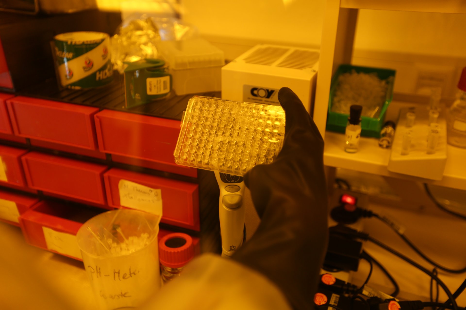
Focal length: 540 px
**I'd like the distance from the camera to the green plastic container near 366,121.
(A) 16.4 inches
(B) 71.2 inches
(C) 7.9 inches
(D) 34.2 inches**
D

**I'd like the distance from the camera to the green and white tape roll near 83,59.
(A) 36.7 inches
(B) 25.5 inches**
A

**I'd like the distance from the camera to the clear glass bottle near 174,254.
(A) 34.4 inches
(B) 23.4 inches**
A

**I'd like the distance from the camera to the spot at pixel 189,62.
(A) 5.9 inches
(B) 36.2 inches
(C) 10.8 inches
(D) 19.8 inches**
B

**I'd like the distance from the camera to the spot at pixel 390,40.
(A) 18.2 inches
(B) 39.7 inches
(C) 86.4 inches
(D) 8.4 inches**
B

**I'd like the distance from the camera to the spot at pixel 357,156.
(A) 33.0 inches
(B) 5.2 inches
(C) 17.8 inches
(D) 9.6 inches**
A

